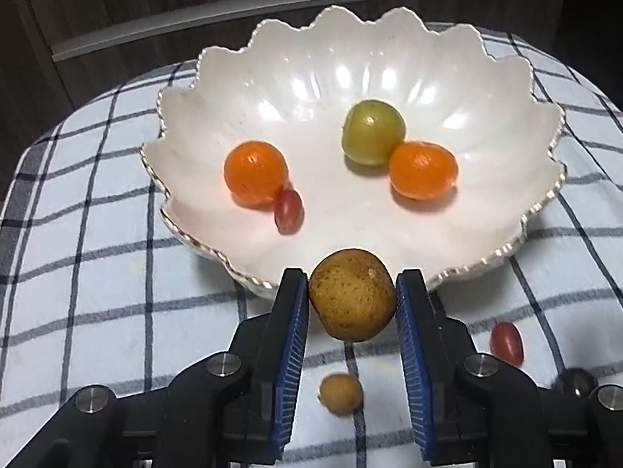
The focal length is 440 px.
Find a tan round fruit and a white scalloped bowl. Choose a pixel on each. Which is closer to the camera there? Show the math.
Tan round fruit: pixel (350, 285), depth ~ 11.2 cm
White scalloped bowl: pixel (286, 91), depth ~ 37.6 cm
Depths: 11.2 < 37.6
Closer: tan round fruit
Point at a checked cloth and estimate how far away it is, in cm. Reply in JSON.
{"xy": [94, 292], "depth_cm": 25.9}
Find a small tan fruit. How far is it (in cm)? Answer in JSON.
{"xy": [342, 393], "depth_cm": 20.4}
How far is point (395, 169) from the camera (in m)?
0.287
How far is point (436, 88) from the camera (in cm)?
36.9
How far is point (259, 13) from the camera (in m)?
0.703
